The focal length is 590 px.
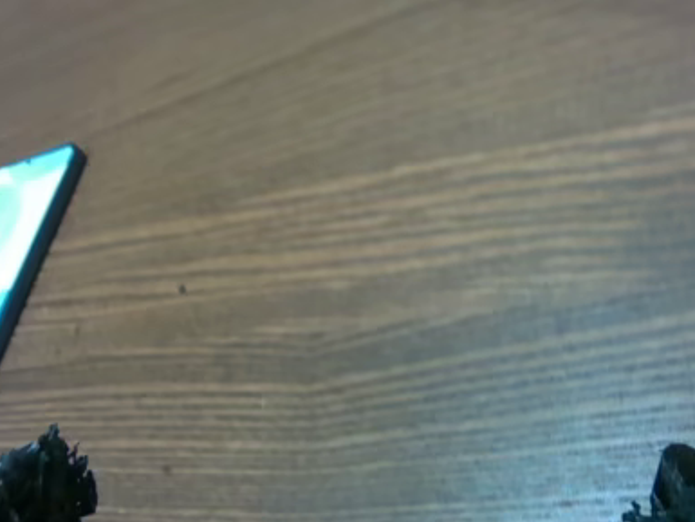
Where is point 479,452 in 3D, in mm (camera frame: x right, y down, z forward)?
(37, 54, 164)

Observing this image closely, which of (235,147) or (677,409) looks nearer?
(677,409)

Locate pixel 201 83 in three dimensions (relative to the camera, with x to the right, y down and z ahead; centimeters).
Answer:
(-8.5, -10.4, 34.6)

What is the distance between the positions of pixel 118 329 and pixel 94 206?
93 mm

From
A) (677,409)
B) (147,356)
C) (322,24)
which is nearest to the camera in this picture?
(677,409)

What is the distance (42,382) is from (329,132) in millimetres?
166

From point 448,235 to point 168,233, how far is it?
0.14 m

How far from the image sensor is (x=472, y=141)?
23.3 cm

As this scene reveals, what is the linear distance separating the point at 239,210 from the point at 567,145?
0.467 ft

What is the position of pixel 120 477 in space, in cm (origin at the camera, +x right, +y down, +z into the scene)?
(-8.0, 7.7, 21.0)

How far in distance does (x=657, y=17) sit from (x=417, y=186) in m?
0.12

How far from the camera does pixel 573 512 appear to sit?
146 mm

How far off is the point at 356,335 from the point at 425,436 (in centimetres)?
4.5

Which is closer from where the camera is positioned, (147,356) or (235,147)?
(147,356)

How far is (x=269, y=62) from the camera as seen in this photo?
0.33m

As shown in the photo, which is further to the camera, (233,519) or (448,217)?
(448,217)

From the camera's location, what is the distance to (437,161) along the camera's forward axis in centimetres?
23.4

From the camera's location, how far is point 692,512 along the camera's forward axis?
82mm

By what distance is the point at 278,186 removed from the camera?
26.5 centimetres

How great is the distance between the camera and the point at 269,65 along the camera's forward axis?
0.33 m

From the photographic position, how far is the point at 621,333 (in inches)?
6.55

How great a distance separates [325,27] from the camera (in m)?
0.33

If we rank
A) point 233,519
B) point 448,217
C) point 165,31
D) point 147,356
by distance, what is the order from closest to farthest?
point 233,519 < point 448,217 < point 147,356 < point 165,31
